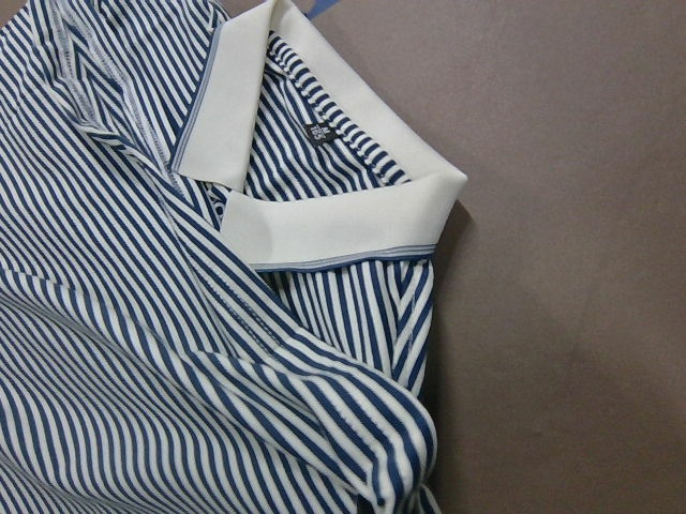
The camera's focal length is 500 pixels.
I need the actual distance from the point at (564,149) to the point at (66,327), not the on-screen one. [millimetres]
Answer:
276 millimetres
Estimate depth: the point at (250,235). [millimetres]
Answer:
257 millimetres
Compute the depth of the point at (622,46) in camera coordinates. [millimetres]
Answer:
235 millimetres
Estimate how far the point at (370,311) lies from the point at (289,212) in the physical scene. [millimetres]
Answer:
68 millimetres
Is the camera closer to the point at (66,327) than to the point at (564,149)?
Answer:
no
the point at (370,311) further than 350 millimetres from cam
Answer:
no
